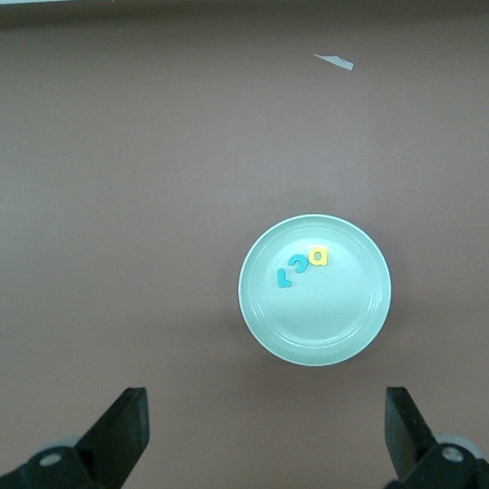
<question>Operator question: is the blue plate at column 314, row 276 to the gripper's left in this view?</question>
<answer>no</answer>
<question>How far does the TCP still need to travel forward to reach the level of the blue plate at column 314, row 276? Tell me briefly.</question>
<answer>Something like 14.9 inches.</answer>
